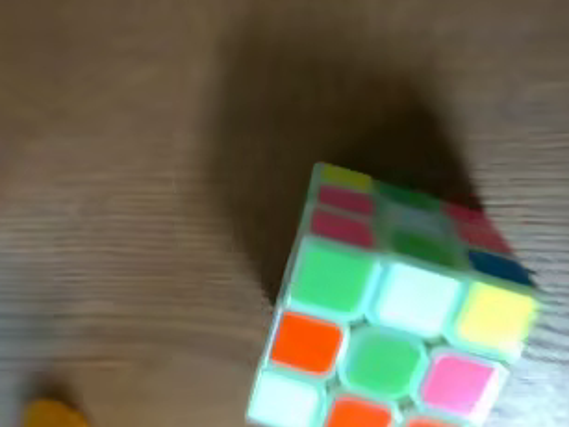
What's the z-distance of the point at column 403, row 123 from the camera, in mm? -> 179 mm
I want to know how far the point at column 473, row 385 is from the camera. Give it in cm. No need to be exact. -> 14 cm
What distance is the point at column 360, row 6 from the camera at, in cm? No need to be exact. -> 17 cm
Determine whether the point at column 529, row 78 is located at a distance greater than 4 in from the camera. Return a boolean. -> true
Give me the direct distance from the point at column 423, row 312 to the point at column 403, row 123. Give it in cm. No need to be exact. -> 7 cm
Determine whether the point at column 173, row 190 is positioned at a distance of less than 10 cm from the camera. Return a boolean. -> false
